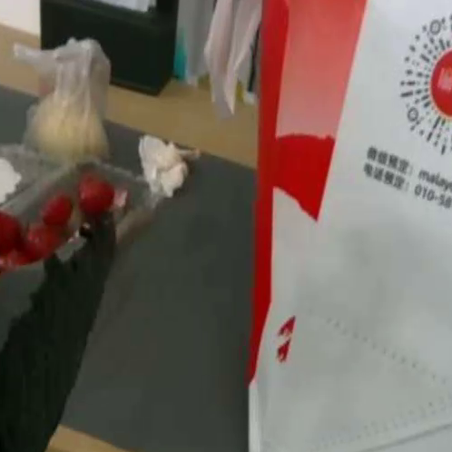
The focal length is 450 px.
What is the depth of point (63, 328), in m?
0.094
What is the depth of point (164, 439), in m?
0.284
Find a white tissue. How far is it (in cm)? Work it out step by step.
Location: (165, 167)
Endpoints: (141, 160), (186, 175)
Span in the image = √((186 − 141)² + (175 − 160)²) = 47 px
True span ≈ 5.5 cm
Depth = focal length × true span / span in the image = 450 × 5.5 / 47 = 52.7 cm
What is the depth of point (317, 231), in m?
0.221
